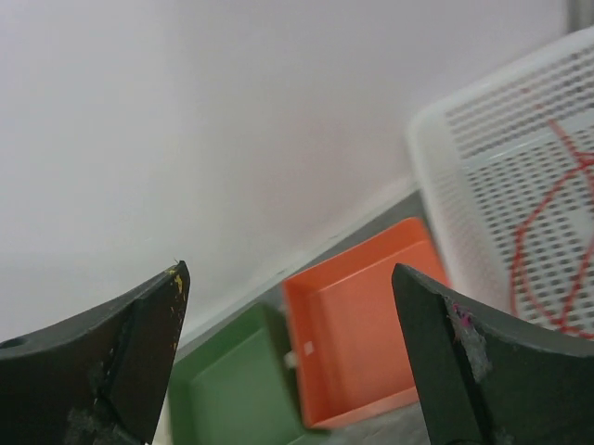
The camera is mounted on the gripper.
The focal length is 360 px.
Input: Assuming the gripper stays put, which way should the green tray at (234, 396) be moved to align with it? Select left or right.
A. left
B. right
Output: B
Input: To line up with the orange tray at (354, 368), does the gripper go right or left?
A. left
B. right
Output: B
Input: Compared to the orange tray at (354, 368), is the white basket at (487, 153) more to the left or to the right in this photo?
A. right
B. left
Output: A
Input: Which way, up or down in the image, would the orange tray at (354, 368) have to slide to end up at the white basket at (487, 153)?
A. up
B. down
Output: A
